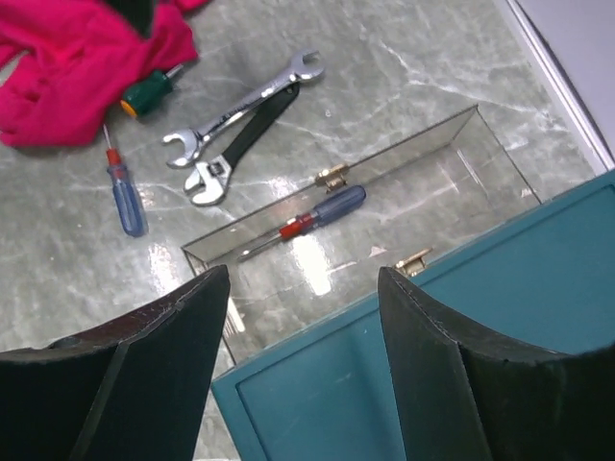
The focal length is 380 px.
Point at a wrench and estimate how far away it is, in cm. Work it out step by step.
Pixel: (300, 71)
Opposite edges: (184, 146), (317, 63)
Span in pixels = sqrt((317 - 184)^2 + (146 - 63)^2) = 157 px
Actual span ≈ 19.5 cm
Depth = focal length * actual span / span in pixels = 380 * 19.5 / 157 = 47.2 cm
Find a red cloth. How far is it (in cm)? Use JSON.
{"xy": [86, 57], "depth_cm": 42.8}
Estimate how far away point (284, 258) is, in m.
0.42
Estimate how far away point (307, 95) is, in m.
0.47
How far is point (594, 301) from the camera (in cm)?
25.5
